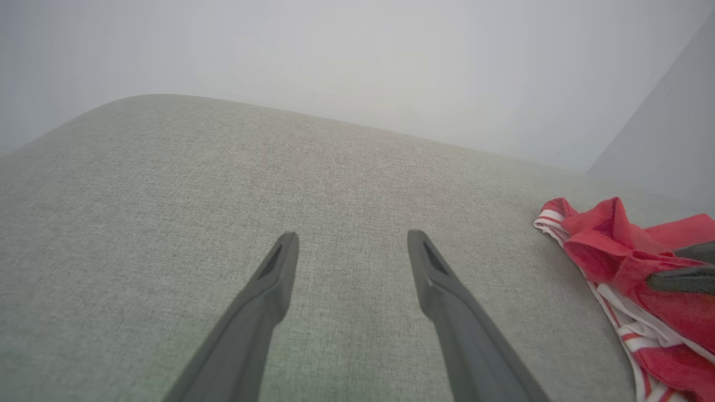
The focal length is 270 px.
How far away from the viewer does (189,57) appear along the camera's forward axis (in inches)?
20.16

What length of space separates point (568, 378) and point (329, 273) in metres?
0.16

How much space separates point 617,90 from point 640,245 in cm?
55.3

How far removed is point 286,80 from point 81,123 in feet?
1.09

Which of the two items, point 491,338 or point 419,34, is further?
point 419,34

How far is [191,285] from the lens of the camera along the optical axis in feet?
0.51

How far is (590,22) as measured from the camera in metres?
0.47

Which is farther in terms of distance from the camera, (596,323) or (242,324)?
(596,323)

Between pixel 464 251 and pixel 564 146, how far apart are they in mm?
596

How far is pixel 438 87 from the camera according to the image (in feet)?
1.80

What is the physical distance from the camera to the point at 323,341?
0.15 metres

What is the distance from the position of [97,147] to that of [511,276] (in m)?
0.39

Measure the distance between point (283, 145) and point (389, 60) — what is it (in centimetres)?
33.1

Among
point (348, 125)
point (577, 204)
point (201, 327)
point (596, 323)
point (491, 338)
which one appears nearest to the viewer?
point (491, 338)

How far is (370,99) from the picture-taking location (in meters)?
0.56

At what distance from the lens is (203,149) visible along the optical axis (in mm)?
268

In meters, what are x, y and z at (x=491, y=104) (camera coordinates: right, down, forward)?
(0.284, -0.180, 0.568)

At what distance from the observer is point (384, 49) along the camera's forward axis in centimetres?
50.8

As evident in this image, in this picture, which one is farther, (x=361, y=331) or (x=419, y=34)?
(x=419, y=34)

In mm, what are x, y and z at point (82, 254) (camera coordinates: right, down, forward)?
(-170, 40, 161)

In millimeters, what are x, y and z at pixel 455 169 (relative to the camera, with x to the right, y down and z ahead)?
(115, -25, 318)

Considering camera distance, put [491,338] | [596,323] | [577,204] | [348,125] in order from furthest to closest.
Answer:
[348,125]
[577,204]
[596,323]
[491,338]

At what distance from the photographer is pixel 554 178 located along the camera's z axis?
14.04 inches
